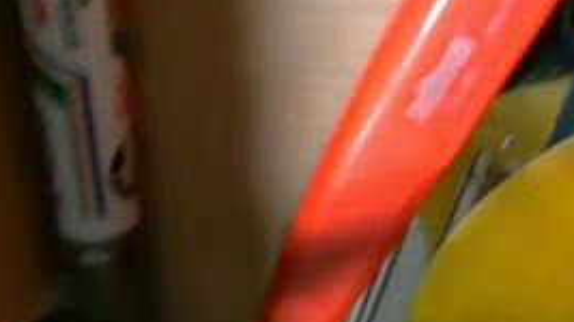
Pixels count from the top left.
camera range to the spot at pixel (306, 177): 0.130 m
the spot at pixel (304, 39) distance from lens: 0.117 m
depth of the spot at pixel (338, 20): 0.113 m
